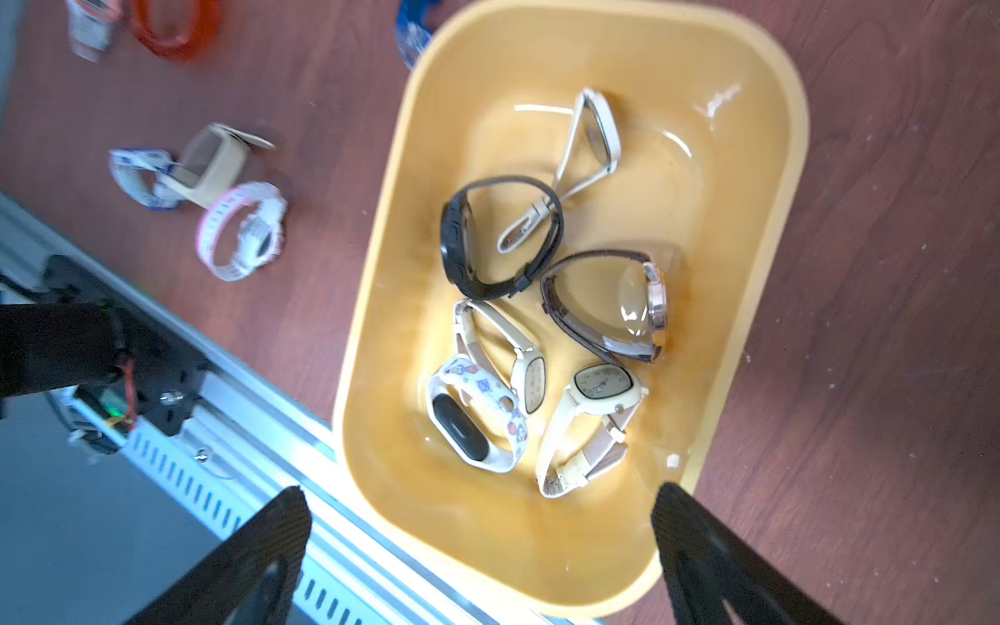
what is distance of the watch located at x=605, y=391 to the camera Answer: 18.5 cm
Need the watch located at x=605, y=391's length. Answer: 7.4 cm
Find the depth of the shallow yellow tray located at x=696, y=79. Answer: 15.6 cm
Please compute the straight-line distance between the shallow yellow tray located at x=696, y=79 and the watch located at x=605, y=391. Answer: 14.3 cm
